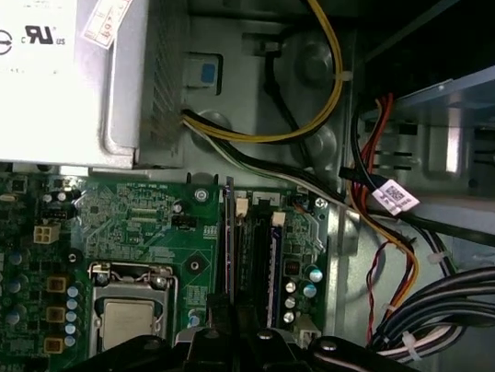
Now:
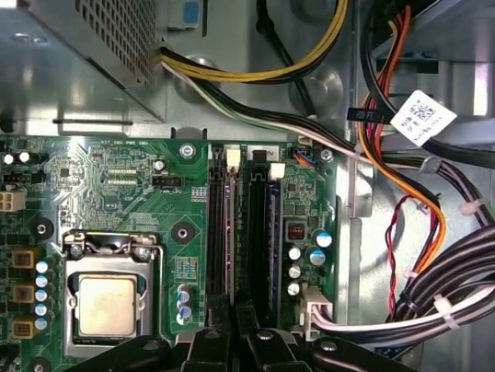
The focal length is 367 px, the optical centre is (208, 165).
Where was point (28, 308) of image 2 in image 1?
[58, 326]
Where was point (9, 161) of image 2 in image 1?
[48, 200]
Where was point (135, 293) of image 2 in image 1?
[153, 316]
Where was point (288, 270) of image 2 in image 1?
[284, 301]
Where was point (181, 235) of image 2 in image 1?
[193, 267]
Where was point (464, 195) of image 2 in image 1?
[432, 246]
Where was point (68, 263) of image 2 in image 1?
[95, 289]
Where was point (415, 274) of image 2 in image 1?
[391, 308]
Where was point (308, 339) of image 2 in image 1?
hidden
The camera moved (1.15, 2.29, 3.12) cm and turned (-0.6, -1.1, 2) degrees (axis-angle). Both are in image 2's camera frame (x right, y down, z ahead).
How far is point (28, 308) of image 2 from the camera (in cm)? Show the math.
In image 1: (58, 326)
Lens distortion: small
Corrected for the turn = (58, 326) rotated by (0.6, 1.1, -2) degrees = (72, 325)
Parallax in x = 72 - 28 = 44 px
Pixels from centre = 72 - 208 = -136 px
Depth = (focal length · move right - pixels from centre · move ahead) / parallax = (367 · 1.15 - (-136) · 3.12) / 44 = (422.05 - (-424.32)) / 44 = 846.37 / 44 = 19.2 cm
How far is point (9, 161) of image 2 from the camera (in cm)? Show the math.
In image 1: (48, 200)
Lens distortion: small
Corrected for the turn = (48, 200) rotated by (0.6, 1.1, -2) degrees = (58, 201)
Parallax in x = 58 - 9 = 49 px
Pixels from centre = 58 - 208 = -150 px
Depth = (focal length · move right - pixels from centre · move ahead) / parallax = (367 · 1.15 - (-150) · 3.12) / 49 = (422.05 - (-468)) / 49 = 890.05 / 49 = 18.2 cm
